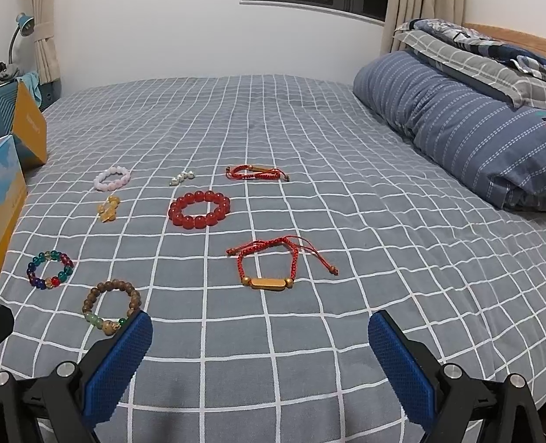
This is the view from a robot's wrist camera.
- farthest of the surface at [203, 424] and the surface at [75, 224]: surface at [75, 224]
- measured depth of the surface at [401, 423] (inches): 5
- larger camera distance the surface at [72, 128] or the surface at [280, 424]: surface at [72, 128]
- the surface at [191, 15] depth value (inches): 36
